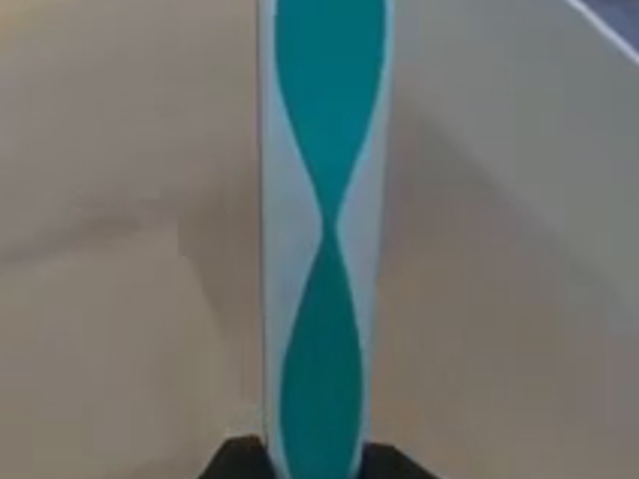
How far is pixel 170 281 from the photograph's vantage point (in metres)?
0.179

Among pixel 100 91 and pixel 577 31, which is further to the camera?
pixel 100 91

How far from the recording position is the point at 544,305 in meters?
0.194

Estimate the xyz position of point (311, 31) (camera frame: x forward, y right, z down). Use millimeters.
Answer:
(81, -1, -17)

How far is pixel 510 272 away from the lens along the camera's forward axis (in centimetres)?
19.5

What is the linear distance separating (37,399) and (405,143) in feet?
0.287

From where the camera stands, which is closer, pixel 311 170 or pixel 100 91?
pixel 311 170

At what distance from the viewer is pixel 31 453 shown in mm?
163

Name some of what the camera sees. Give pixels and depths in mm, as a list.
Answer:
- teal-striped spoon (317, 317): 87 mm

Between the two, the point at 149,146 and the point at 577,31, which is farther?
the point at 149,146

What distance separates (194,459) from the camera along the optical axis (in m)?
0.169

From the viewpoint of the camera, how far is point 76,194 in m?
0.180

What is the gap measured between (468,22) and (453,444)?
0.075 m

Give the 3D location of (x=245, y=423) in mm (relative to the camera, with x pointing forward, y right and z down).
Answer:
(173, -14, 33)

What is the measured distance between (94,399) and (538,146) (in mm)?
92

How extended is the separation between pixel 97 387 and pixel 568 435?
88mm

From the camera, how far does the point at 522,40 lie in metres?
0.166

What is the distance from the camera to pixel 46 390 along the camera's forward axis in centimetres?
16.7
